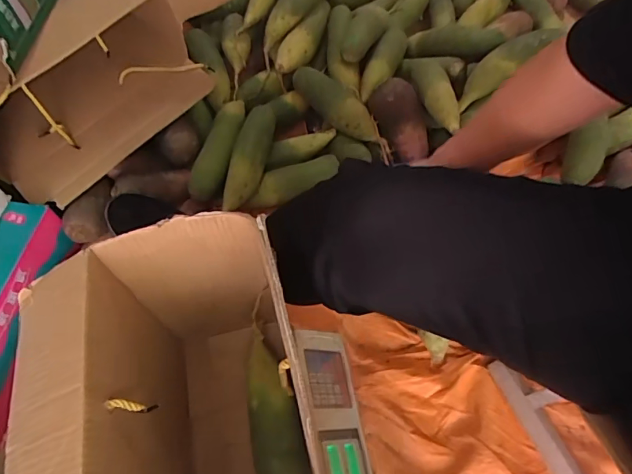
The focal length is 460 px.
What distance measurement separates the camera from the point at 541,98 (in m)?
0.413

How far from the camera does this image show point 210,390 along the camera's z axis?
557 millimetres

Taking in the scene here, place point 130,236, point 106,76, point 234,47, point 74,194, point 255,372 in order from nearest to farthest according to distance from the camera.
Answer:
1. point 130,236
2. point 255,372
3. point 74,194
4. point 106,76
5. point 234,47

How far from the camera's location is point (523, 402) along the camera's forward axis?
632 millimetres

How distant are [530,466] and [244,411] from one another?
0.383 meters

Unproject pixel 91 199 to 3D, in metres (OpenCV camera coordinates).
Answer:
(-0.354, -0.059, 0.706)

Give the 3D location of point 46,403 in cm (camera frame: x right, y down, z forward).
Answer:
(-18.6, 11.5, 30.7)

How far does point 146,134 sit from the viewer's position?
73.4cm

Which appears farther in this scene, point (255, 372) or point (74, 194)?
point (74, 194)

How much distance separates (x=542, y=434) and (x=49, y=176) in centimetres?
79.8

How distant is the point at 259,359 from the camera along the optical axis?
54.3cm

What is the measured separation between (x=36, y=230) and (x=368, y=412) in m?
0.545

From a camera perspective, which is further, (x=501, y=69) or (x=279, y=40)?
(x=279, y=40)

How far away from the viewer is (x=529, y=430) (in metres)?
0.621

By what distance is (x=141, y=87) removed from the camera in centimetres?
76.1

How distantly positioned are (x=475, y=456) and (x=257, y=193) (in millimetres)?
508

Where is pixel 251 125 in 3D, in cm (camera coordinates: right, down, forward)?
(-10.9, -18.6, 75.9)

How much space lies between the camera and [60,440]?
11.44 inches

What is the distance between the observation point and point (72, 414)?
0.968 feet

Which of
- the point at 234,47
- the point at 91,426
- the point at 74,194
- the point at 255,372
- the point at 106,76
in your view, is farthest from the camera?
the point at 234,47

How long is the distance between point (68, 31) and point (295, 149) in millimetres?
384

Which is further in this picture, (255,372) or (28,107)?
(28,107)

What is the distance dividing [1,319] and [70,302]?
0.369 metres
